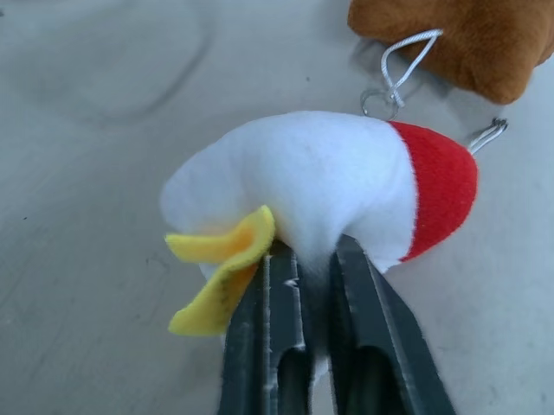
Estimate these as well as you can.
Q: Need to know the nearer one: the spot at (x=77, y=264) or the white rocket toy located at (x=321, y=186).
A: the white rocket toy located at (x=321, y=186)
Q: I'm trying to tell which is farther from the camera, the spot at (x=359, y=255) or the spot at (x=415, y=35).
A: the spot at (x=415, y=35)
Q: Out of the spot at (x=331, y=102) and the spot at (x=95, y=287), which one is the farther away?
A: the spot at (x=331, y=102)
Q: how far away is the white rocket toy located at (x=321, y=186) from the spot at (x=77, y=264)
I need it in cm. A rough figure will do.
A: roughly 8 centimeters
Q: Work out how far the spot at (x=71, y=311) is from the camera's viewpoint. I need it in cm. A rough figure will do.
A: roughly 10 centimeters
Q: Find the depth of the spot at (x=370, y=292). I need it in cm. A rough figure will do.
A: roughly 7 centimeters
